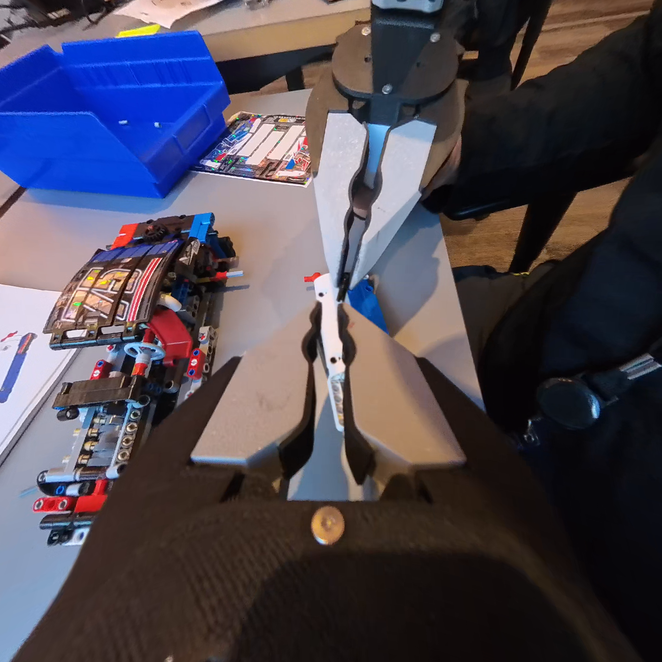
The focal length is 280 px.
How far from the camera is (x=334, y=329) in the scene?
0.209 meters

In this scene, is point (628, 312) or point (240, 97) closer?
point (628, 312)

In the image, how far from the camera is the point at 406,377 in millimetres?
87

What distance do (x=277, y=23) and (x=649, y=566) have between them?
2.185 feet

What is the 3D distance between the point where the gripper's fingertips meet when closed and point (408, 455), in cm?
9.9

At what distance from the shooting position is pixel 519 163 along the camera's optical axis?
0.838ft

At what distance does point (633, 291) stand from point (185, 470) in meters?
0.216

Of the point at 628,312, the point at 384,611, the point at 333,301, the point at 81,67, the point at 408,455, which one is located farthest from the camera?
the point at 81,67

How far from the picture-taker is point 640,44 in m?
0.223

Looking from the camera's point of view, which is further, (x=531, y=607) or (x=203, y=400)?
(x=203, y=400)

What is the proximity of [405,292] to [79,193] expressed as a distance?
1.570ft

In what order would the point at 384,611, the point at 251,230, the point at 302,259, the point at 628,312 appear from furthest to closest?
the point at 251,230
the point at 302,259
the point at 628,312
the point at 384,611

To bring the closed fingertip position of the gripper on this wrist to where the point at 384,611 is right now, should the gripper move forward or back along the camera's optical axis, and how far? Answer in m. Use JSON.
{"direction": "back", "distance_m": 0.112}

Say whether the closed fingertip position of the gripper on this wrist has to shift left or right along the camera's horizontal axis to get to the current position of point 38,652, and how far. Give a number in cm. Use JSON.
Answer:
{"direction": "left", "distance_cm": 4.2}

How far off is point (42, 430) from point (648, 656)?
0.410 m

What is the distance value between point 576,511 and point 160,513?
0.215 meters

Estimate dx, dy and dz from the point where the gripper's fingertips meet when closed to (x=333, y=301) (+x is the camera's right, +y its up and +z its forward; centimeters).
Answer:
(0.3, 0.9, 7.3)

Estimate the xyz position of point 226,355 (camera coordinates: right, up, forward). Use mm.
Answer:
(-88, -21, 234)

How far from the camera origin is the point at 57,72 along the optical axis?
43.7 centimetres

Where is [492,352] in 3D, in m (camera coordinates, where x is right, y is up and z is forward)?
(0.150, -0.020, 0.257)

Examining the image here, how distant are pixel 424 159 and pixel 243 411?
0.528ft

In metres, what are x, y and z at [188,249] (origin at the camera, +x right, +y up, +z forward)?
(-0.111, 0.064, 0.217)

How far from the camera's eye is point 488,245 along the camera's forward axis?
1126 millimetres

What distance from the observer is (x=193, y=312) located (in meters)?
0.242

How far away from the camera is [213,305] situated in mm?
261

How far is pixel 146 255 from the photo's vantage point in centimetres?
20.9

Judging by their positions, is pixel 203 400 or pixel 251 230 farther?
pixel 251 230
